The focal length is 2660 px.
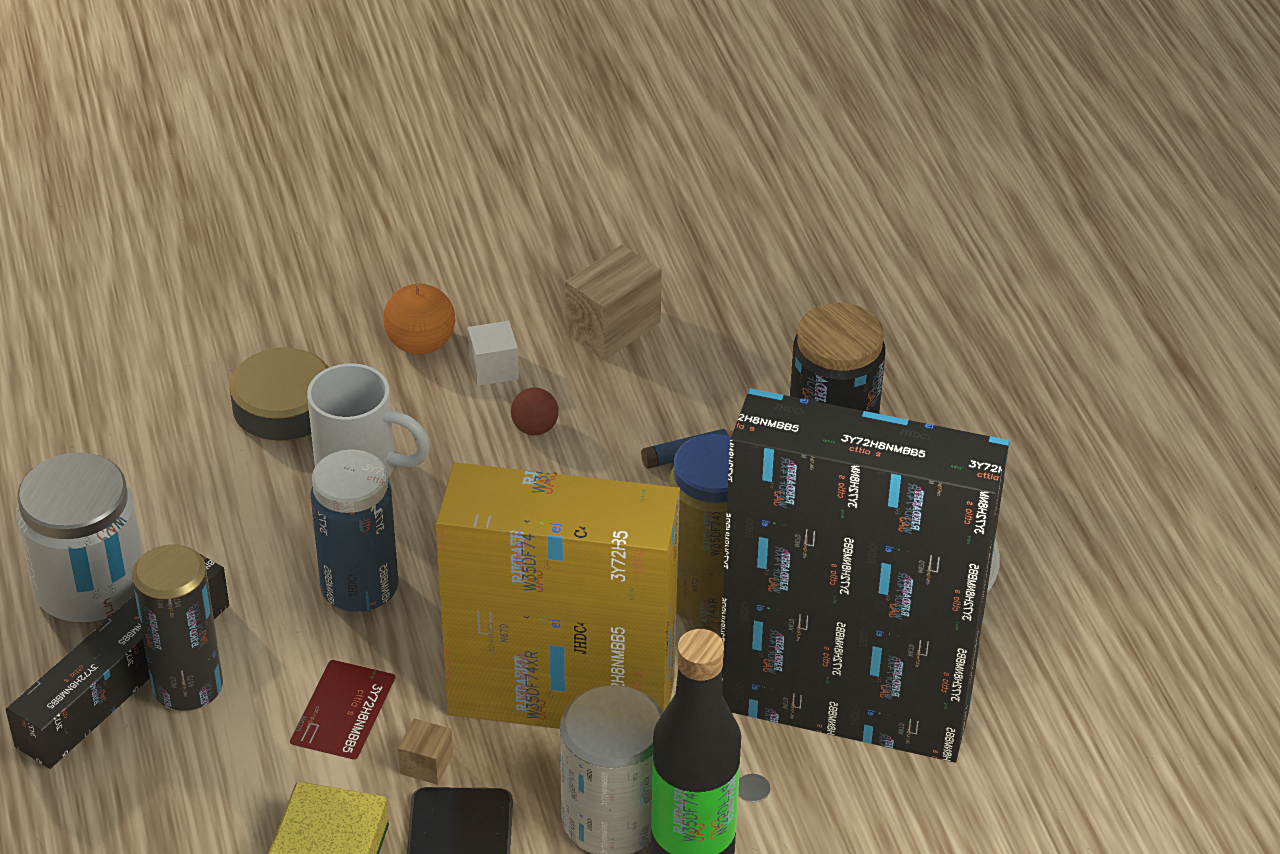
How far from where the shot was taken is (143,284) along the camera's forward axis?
7.700 feet

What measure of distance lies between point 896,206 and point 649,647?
67.6 cm

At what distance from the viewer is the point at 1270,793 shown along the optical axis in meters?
1.95

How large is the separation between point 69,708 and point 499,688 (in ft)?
1.03

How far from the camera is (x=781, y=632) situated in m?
1.93

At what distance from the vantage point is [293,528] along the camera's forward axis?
2136 millimetres

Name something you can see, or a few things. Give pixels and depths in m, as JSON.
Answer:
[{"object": "can", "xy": [274, 393], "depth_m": 2.198}, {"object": "mug", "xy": [359, 416], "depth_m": 2.111}]

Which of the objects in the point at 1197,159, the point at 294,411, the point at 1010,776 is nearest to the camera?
the point at 1010,776

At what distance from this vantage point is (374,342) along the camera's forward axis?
229.6 centimetres

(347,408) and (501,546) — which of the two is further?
(347,408)

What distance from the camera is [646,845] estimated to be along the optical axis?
1907 mm

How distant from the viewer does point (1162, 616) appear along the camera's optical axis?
2077 mm

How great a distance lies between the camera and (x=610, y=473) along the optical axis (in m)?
2.18

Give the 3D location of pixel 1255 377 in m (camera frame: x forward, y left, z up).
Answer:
(2.275, -0.526, 0.042)

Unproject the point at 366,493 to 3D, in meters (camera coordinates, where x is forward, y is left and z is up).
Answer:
(1.988, 0.204, -0.050)

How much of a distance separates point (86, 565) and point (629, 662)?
425 mm

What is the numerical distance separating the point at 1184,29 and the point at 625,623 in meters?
1.07

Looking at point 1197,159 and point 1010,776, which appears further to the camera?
point 1197,159
